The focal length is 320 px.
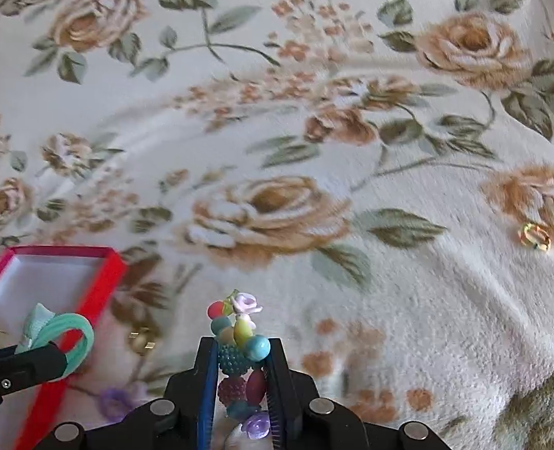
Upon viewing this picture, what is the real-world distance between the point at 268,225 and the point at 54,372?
7.53 inches

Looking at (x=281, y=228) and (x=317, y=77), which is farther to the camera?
(x=317, y=77)

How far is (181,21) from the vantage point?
1.257 ft

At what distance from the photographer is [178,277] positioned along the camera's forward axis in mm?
246

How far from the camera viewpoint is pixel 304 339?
18.2 cm

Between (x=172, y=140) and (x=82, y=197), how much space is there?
162 mm

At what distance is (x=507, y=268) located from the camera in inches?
7.05

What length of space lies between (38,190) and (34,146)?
0.276ft

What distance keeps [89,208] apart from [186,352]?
293mm

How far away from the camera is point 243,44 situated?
1.302ft

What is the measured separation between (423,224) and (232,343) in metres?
0.178

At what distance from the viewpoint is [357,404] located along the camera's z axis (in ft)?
0.478

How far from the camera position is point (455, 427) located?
0.391 ft

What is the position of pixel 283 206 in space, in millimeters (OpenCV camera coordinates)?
(5, -16, 274)

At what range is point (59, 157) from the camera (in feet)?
1.442

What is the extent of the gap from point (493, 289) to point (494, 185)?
0.403 ft

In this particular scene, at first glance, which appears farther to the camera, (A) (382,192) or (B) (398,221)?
(A) (382,192)

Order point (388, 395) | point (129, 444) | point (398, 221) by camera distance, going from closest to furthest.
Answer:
point (129, 444) < point (388, 395) < point (398, 221)

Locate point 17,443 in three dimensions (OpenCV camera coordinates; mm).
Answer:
(-180, 150, 123)

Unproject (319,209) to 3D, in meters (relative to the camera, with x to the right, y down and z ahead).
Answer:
(0.035, -0.013, 0.261)

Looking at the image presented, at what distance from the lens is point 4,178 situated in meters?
0.439

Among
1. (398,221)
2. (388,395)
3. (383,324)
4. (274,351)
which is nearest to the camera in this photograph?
(274,351)

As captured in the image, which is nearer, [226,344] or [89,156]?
[226,344]
